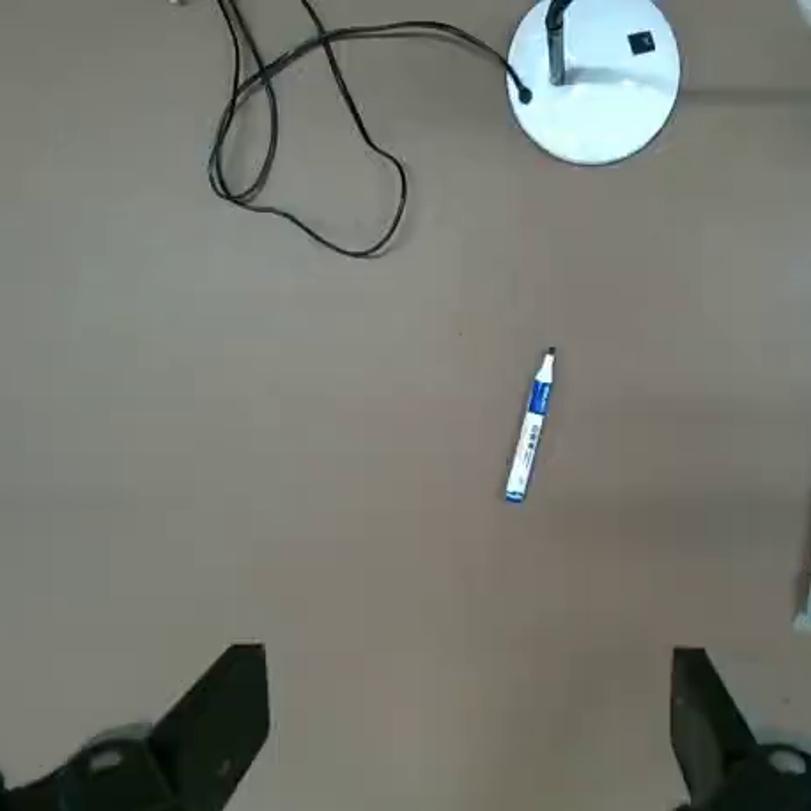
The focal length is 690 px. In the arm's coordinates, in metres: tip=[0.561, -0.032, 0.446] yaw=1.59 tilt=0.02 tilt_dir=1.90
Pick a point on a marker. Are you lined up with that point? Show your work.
Marker: at (544, 381)
Spot straight below the gripper: (497, 431)
Error right in the picture ≈ 0.040 m
Error up in the picture ≈ 0.044 m
Picture right, in the arm's axes = (cos(yaw), sin(yaw)) = (cos(1.59), sin(1.59)) = (-0.019, 1.000)
Picture up, in the arm's axes = (-sin(yaw), cos(yaw)) = (-1.000, -0.019)
Move = error right * picture right + error up * picture up = 0.040 * (-0.019, 1.000) + 0.044 * (-1.000, -0.019) = (-0.045, 0.039) m
New position = tip + move = (0.561, -0.032) + (-0.045, 0.039) = (0.516, 0.007) m
Length of the move = sqrt((-0.045)^2 + 0.039^2) = 0.060 m
Lined up (within 0.02 m)? 0.060 >= 0.02, so no
